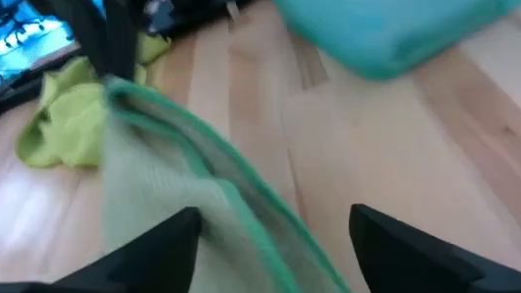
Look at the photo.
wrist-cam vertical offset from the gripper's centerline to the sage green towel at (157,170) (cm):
up: 0.9
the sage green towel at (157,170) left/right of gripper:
left
